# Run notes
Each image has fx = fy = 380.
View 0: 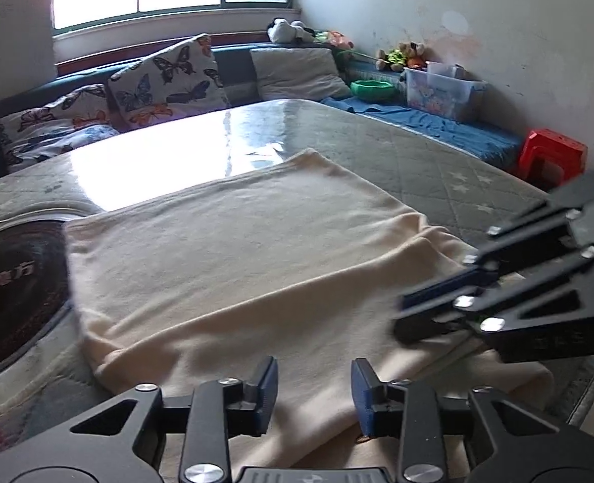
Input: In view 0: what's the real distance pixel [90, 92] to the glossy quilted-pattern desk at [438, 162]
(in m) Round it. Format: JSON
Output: {"value_m": 1.83}
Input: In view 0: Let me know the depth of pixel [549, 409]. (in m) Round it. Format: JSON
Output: {"value_m": 0.16}
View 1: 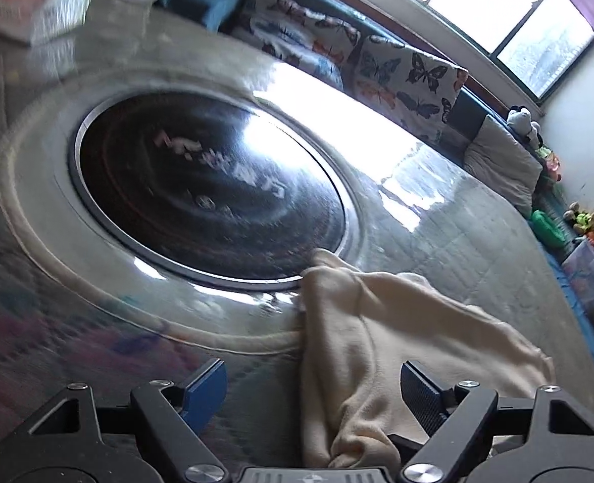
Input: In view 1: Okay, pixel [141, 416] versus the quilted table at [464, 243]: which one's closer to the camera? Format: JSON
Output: {"value": "pixel [141, 416]"}
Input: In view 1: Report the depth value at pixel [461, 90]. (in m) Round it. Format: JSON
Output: {"value_m": 1.95}
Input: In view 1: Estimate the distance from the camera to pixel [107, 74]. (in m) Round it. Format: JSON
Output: {"value_m": 0.30}
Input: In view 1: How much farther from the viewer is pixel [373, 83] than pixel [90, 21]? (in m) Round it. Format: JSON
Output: {"value_m": 1.46}
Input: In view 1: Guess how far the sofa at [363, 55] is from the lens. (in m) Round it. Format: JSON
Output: {"value_m": 1.78}
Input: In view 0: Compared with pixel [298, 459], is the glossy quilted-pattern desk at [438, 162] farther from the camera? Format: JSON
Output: {"value": true}
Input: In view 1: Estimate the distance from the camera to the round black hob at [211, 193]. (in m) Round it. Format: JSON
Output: {"value_m": 0.26}
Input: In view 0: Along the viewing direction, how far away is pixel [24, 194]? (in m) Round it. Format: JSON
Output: {"value_m": 0.41}
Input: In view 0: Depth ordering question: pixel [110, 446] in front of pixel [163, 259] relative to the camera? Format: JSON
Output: {"value": true}
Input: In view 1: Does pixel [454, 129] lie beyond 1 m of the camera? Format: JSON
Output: {"value": true}
